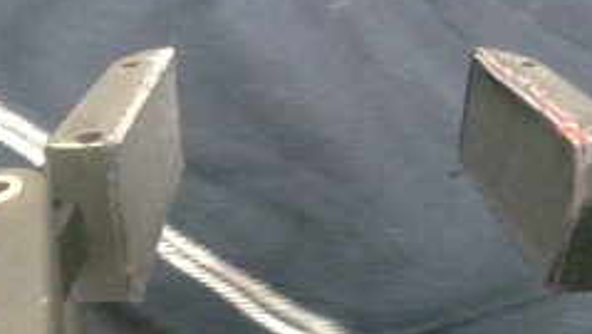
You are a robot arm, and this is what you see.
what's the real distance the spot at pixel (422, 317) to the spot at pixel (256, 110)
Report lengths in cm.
7.4 centimeters or so.

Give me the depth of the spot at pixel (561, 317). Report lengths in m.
Estimated at 0.130 meters.

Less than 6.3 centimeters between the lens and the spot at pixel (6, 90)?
no

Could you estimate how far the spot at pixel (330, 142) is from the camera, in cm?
Depth: 16.0 centimeters.

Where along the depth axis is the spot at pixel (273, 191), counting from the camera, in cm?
It's about 14.7 centimeters away.

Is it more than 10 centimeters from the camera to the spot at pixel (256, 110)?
yes

